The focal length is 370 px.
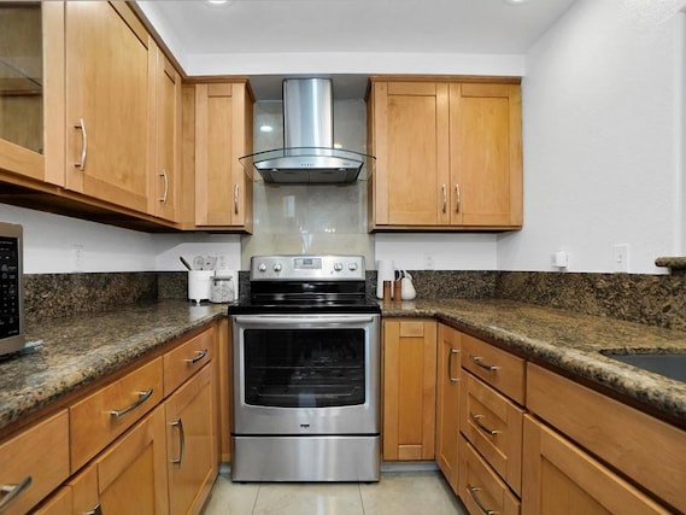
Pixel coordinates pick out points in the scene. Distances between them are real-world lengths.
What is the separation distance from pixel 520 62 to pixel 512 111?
294 millimetres

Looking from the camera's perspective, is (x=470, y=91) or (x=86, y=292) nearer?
(x=86, y=292)

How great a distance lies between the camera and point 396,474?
1.99 m

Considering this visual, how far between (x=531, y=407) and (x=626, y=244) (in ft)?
2.75

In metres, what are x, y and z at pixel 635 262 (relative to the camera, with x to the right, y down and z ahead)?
(1.12, 0.02, 1.46)

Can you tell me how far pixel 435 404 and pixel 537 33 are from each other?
2098 mm

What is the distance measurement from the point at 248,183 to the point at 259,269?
21.7 inches

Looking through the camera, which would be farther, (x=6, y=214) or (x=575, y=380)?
(x=6, y=214)

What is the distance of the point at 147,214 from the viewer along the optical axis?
1705 millimetres

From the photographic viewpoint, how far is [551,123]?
6.60ft

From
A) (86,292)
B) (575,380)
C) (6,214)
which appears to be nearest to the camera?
(575,380)

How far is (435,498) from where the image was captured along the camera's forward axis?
1.80 metres

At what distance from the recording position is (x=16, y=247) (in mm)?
826

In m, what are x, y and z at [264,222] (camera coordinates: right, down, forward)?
(-0.54, -0.24, 2.52)

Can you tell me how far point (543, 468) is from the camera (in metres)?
1.06

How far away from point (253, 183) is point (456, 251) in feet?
4.82

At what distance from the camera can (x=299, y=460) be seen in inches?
72.6

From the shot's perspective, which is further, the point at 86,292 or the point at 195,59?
the point at 195,59

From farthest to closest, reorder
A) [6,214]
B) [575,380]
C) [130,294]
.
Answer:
[130,294] > [6,214] > [575,380]

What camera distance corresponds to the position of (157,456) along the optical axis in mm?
1148

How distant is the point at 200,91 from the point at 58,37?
1125mm

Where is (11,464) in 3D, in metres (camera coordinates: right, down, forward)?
(-0.56, 0.35, 0.59)

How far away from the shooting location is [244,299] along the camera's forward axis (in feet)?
7.55
